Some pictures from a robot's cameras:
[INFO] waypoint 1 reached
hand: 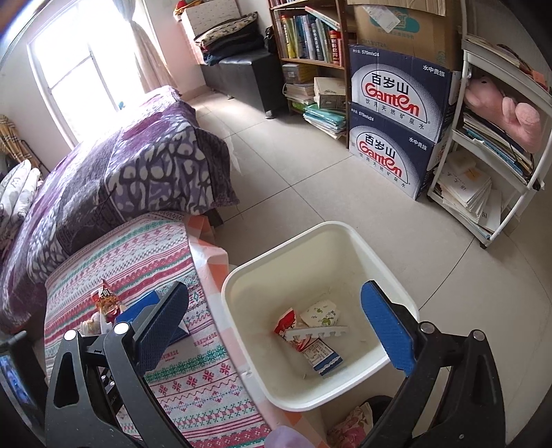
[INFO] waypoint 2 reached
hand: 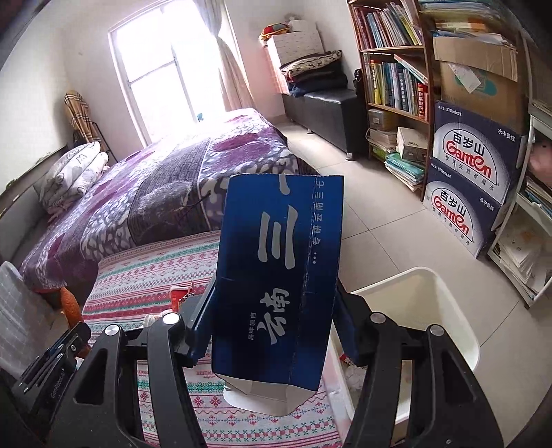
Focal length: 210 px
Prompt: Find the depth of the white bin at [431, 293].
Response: 29.3 centimetres.

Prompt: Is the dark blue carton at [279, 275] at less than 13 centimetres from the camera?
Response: Yes.

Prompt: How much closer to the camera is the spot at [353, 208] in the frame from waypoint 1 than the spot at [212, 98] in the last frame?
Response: 142.7 centimetres.

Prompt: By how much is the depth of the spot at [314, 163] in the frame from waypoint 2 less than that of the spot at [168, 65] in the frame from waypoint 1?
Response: 26.6 centimetres.

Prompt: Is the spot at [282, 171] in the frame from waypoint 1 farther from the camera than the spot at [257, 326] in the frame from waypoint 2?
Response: Yes.

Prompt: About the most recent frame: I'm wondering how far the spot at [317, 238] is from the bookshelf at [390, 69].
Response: 107.1 centimetres.

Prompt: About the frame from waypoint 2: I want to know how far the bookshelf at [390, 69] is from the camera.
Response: 68.3 centimetres.

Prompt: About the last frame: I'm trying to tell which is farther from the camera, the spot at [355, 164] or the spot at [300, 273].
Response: The spot at [355, 164].

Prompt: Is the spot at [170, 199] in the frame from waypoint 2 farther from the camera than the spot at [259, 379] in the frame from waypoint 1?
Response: Yes.

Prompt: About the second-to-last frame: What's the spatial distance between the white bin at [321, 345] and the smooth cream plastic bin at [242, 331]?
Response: 23.0 centimetres.

